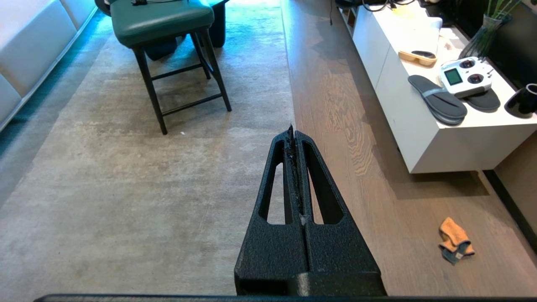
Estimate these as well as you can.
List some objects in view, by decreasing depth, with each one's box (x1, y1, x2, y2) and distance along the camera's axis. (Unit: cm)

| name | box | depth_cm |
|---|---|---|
| white sofa | [0, 0, 96, 131] | 166.2 |
| gray rug | [0, 0, 294, 302] | 130.3 |
| glass vase | [459, 14, 508, 59] | 114.1 |
| orange cloth | [440, 217, 475, 255] | 110.2 |
| green stool | [110, 0, 232, 135] | 108.8 |
| white tv cabinet | [340, 6, 537, 173] | 107.1 |
| white remote controller | [439, 57, 493, 98] | 105.1 |
| dark gray insole | [464, 89, 501, 112] | 102.2 |
| dark gray insole | [408, 75, 467, 125] | 98.9 |
| black cup | [504, 83, 537, 118] | 97.5 |

